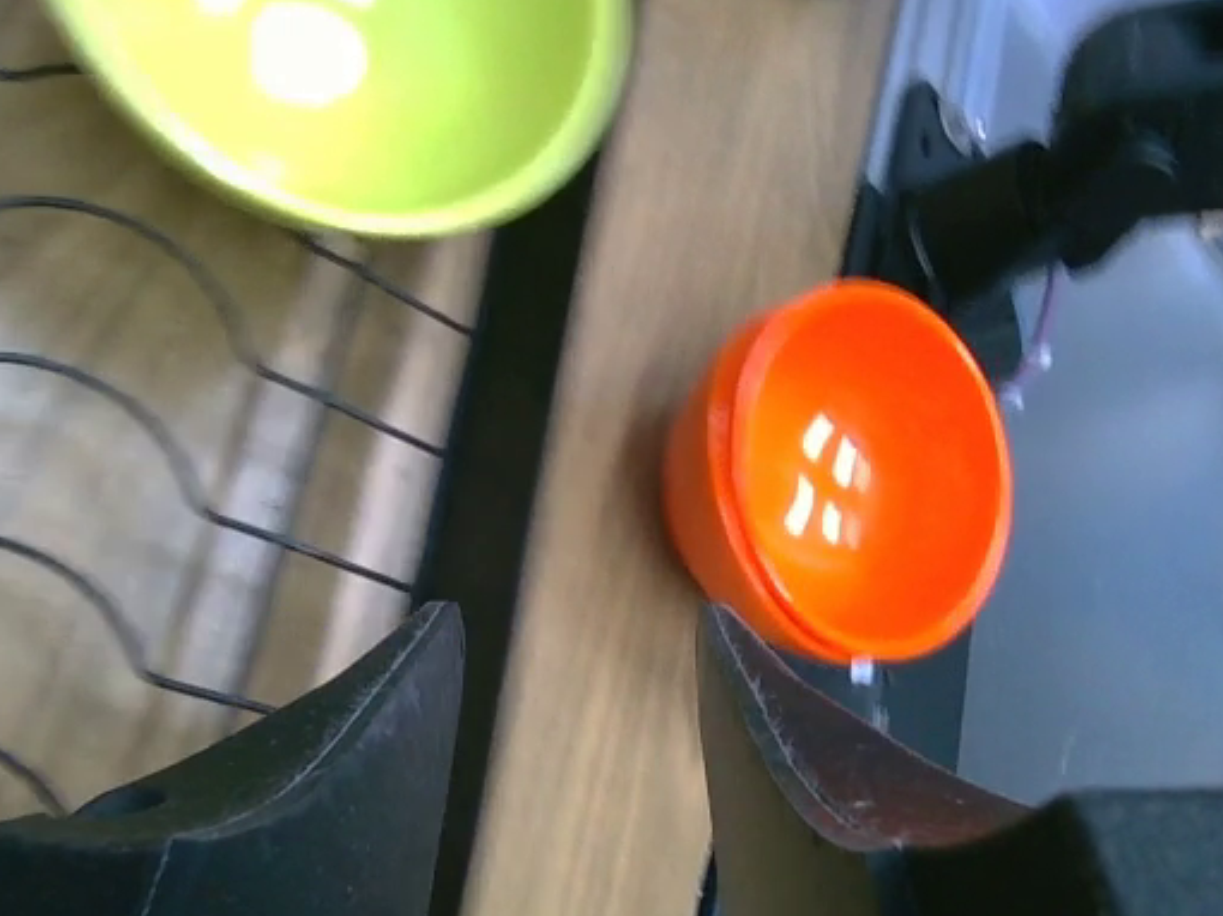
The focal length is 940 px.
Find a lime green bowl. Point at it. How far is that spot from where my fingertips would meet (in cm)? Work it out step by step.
Where the fingertips would meet: pixel (577, 626), depth ≈ 14.9 cm
Lime green bowl: pixel (384, 77), depth ≈ 22.6 cm
Ahead = object depth − fingertip depth = 22.6 − 14.9 = 7.7 cm
Right of the fingertips ≈ -5.0 cm
Down from the fingertips ≈ -12.3 cm
Straight-line distance = √(ahead² + right² + down²) = √(7.7² + (-5.0)² + (-12.3)²) = 15.3 cm
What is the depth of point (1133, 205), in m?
0.364
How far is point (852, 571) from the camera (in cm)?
31.2
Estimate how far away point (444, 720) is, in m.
0.125
